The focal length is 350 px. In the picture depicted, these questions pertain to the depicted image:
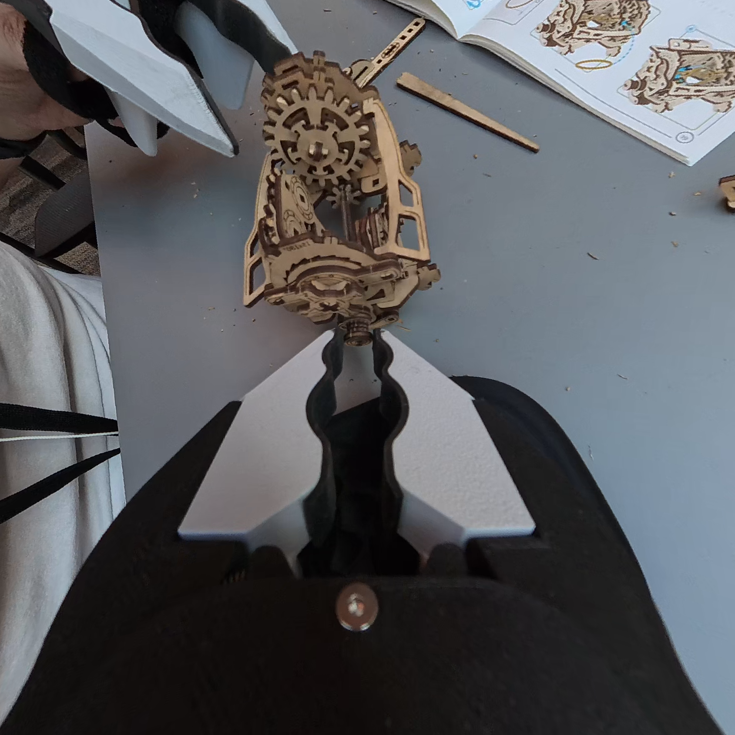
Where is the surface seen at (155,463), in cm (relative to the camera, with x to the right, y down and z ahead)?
(-12.0, 5.4, 19.7)

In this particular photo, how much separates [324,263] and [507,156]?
132 millimetres

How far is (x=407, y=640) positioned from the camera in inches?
1.87

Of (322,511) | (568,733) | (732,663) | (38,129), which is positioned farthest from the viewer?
(38,129)

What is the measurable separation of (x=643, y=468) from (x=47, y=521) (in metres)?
0.278

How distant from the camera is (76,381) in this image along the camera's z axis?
0.739 feet

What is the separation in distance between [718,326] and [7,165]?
1.422ft

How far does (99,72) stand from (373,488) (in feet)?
0.597

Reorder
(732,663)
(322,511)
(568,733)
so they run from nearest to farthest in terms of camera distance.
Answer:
(568,733) → (322,511) → (732,663)

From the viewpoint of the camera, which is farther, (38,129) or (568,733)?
(38,129)

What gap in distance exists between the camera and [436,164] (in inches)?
7.61

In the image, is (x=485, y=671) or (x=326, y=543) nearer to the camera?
(x=485, y=671)

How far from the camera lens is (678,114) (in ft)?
0.525

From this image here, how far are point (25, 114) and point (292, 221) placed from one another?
19.8 cm

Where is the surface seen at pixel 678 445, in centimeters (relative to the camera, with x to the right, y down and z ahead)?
(11.3, 2.8, 13.0)

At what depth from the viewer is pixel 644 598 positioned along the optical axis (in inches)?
2.18

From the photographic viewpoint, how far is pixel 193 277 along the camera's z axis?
22.7 centimetres

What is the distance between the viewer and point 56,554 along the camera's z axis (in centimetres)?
18.3

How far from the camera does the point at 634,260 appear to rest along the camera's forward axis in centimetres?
15.1

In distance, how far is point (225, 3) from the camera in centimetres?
13.9

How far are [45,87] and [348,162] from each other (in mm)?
135

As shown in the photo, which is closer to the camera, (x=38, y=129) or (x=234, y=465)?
(x=234, y=465)

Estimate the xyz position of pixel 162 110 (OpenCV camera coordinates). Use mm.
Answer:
(-74, -93, 125)
